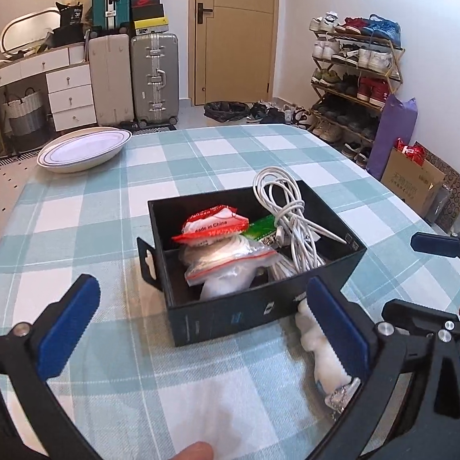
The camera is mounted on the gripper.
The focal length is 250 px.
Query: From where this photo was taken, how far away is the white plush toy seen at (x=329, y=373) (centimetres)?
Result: The depth is 14 centimetres.
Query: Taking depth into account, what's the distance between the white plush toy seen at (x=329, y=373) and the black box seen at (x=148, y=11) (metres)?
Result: Around 2.08 metres.
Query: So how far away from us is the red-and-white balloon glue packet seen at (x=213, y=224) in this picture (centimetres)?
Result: 21 centimetres, roughly.
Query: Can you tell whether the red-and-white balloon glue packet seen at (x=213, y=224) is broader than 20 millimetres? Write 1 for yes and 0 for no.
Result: 1
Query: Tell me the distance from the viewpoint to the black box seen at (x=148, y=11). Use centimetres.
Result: Looks like 140 centimetres.
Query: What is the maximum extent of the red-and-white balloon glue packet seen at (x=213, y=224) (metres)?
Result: I'd guess 0.06 metres.
